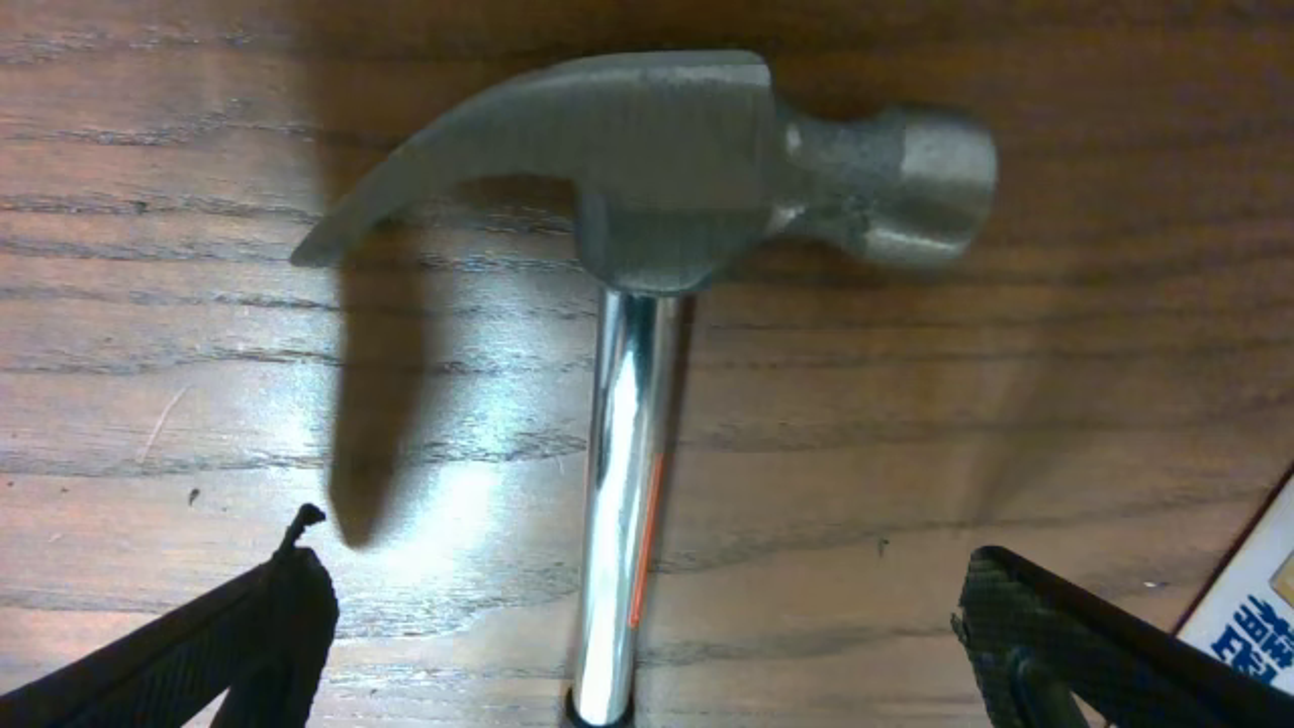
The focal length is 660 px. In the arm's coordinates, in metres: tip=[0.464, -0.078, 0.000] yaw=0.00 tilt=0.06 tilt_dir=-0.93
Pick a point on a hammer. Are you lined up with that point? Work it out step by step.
Hammer: at (708, 170)
Going straight down, the gripper lands at: (638, 584)
Error right in the image ≈ 0.006 m
Error up in the image ≈ 0.062 m
Image right, in the arm's axes = (cos(yaw), sin(yaw)) = (cos(0.00), sin(0.00)) = (1.000, 0.000)
Image up, in the arm's axes = (-sin(yaw), cos(yaw)) = (0.000, 1.000)
Move = error right × image right + error up × image up = 0.006 × (1.000, 0.000) + 0.062 × (0.000, 1.000) = (0.006, 0.062) m
Target = tip + move = (0.464, -0.078) + (0.006, 0.062) = (0.470, -0.016) m
Length of the move = √(0.006² + 0.062²) = 0.062 m
Lined up (within 0.02 m)? 0.062 ≥ 0.02, so no
